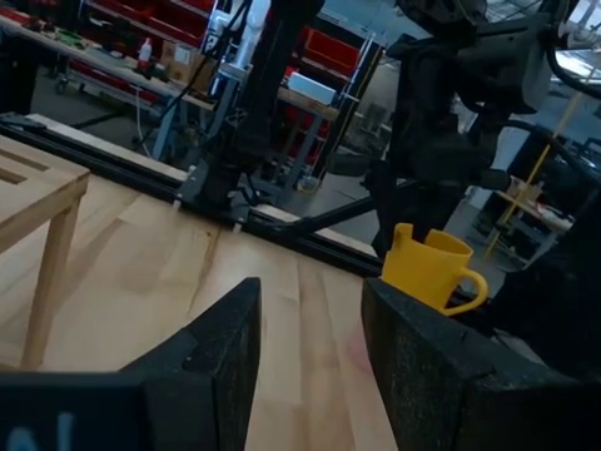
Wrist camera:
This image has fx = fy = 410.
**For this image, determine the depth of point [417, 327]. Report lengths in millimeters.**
77

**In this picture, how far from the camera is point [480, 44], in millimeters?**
376

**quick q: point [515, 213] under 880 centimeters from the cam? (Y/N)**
Y

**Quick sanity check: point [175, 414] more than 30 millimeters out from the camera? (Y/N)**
Y

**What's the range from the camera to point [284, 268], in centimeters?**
63.9

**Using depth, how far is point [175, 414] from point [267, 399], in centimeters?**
36.5

